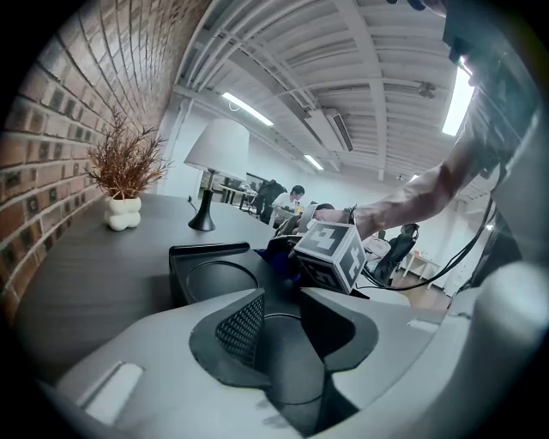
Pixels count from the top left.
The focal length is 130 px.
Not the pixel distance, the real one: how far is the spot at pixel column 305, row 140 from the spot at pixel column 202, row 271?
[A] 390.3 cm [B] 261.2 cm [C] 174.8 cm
[A]
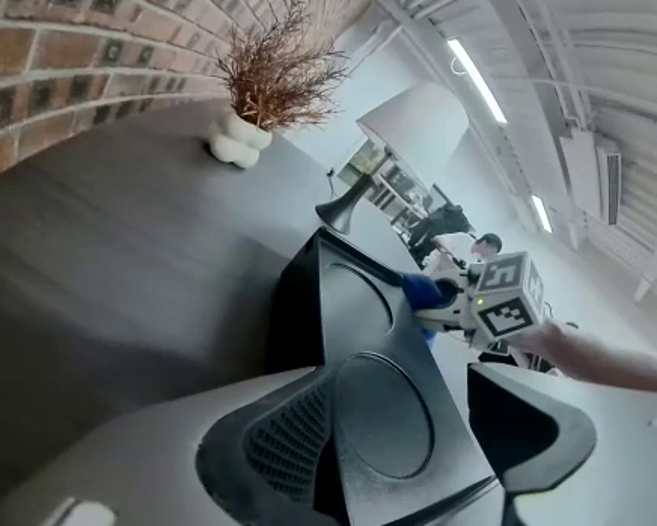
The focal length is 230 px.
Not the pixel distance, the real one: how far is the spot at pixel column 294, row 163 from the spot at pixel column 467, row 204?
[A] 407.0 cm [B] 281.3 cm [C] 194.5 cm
[A]
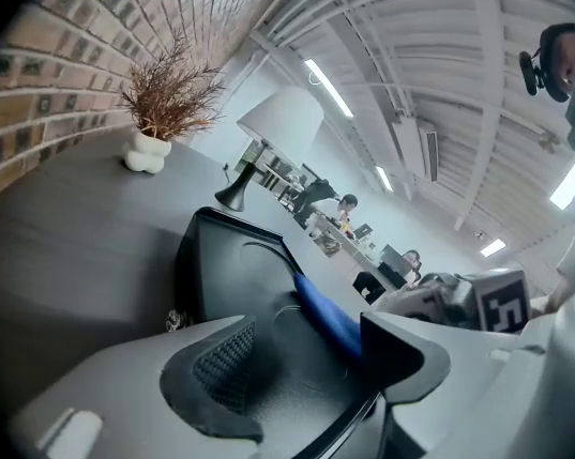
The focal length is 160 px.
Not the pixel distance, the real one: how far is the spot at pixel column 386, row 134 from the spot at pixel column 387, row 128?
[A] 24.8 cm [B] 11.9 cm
[A]
